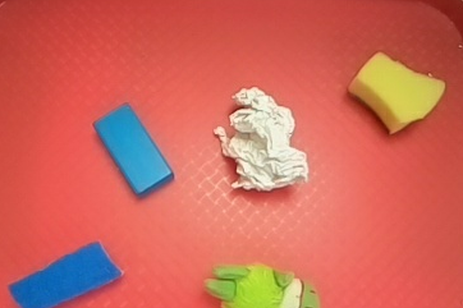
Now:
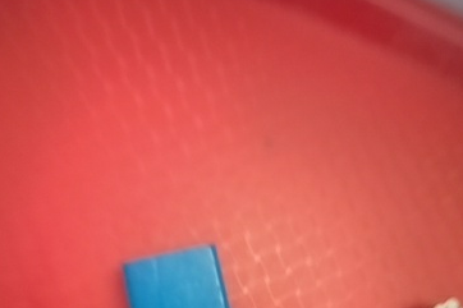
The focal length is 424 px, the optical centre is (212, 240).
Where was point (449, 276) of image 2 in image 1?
[254, 73]
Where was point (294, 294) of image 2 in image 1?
[179, 106]
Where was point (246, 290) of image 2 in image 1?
[156, 112]
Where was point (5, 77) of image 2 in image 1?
[16, 62]
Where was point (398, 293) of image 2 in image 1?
[229, 89]
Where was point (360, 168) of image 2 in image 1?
[192, 39]
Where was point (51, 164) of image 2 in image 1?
[51, 90]
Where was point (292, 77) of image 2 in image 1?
[146, 11]
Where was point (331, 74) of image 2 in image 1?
[165, 2]
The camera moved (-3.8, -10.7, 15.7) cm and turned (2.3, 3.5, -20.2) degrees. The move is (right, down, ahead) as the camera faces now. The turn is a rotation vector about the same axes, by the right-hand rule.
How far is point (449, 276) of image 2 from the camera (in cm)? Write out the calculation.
In image 1: (254, 73)
Lens distortion: too large to triangulate
Depth by eye ~ 15.2 cm
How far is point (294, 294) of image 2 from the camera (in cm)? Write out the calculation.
In image 1: (179, 106)
Lens distortion: small
Without the rotation = (179, 106) rotated by (-2.3, -3.5, 20.2) degrees = (199, 116)
Shift in y = 116 - 294 = -178 px
Pixels from centre = 116 - 240 = -124 px
Depth = (focal length * move down - pixels from centre * move ahead) / shift = (424 * (-10.7) - (-124) * 15.7) / (-178) = (-4536.8 - (-1946.8)) / (-178) = -2590 / (-178) = 14.6 cm
